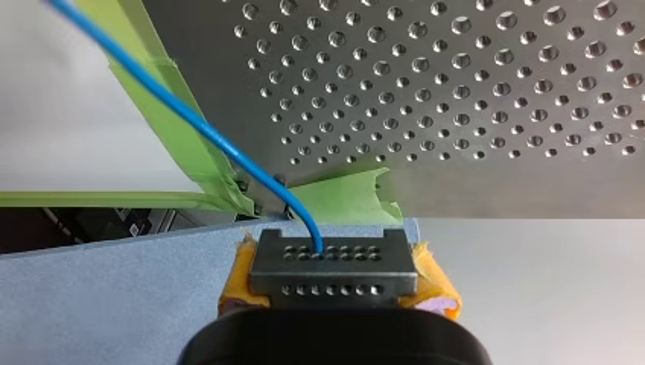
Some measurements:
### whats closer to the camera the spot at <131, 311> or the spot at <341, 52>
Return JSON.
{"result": "spot at <341, 52>"}

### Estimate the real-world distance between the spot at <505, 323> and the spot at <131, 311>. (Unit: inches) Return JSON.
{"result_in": 15.3}

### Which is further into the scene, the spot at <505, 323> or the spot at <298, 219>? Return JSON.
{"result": "spot at <505, 323>"}

